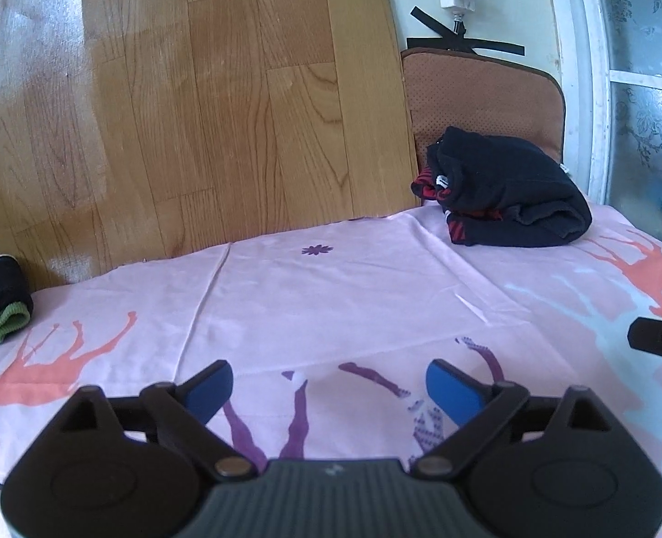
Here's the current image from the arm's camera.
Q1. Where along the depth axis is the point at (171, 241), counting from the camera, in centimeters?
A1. 43.7 cm

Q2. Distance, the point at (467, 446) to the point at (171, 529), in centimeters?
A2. 6.0 cm

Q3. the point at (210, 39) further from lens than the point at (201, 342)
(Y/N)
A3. Y

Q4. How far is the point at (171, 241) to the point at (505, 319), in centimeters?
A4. 41.4 cm

